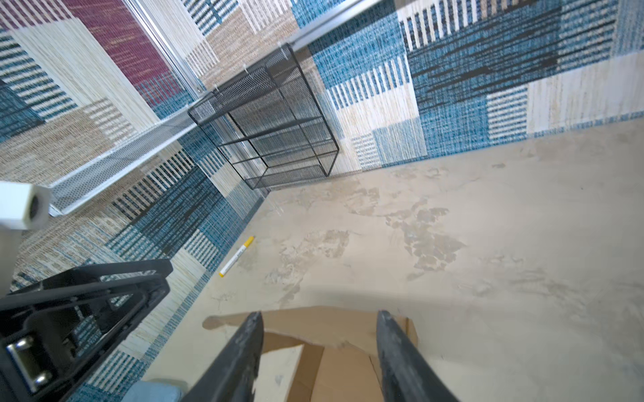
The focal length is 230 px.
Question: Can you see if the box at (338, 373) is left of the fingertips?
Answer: No

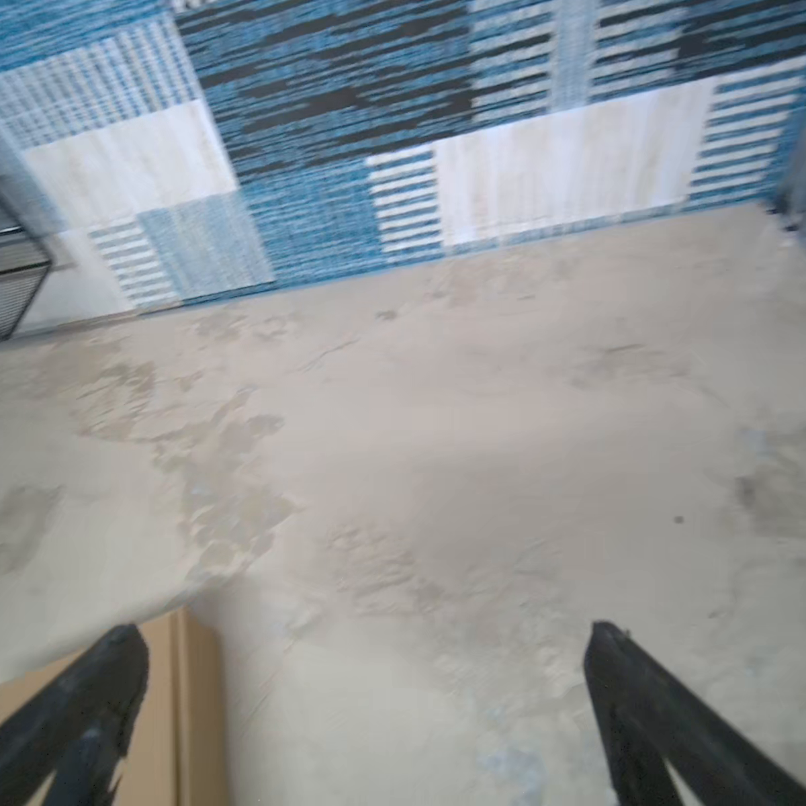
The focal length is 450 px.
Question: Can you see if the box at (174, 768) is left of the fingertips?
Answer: Yes

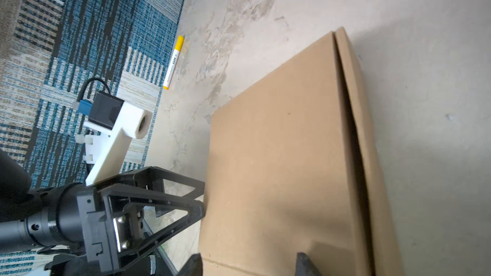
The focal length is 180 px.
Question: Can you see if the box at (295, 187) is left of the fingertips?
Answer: No

